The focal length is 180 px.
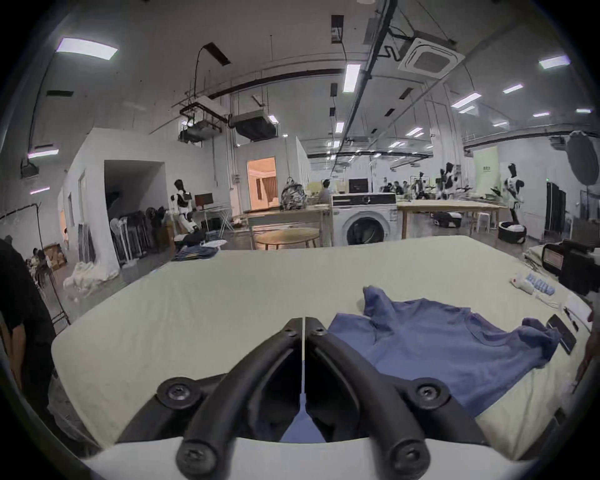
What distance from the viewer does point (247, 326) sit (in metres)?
0.416

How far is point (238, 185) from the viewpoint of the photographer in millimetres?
6377

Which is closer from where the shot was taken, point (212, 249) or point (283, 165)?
point (212, 249)

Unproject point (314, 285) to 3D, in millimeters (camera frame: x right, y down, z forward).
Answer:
(49, 159, 611)

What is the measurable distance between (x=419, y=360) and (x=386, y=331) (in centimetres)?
11.0

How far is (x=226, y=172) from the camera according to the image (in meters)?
5.615

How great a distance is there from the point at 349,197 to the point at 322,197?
15.527 ft

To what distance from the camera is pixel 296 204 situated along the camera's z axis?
170.8 cm

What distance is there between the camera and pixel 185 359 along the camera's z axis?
0.287 m

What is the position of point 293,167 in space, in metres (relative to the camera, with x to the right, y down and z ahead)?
(-0.254, -2.666, 6.144)

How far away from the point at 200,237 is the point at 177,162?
283.4 centimetres

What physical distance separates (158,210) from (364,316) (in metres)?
4.864

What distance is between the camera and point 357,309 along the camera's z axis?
45.5 cm

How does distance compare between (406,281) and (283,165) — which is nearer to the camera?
(406,281)

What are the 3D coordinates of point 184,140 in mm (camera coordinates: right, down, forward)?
(-3939, -3396, 4611)

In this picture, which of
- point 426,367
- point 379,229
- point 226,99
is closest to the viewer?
point 426,367

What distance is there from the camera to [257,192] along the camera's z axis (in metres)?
6.949

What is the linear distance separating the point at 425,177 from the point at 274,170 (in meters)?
5.965

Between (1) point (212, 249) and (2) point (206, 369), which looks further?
(1) point (212, 249)

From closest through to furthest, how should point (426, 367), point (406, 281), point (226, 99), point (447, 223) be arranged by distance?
point (426, 367), point (406, 281), point (447, 223), point (226, 99)

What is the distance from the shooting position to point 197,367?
27.2cm

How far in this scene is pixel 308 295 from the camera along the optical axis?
1.813 feet

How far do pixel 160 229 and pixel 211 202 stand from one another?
1.962 meters
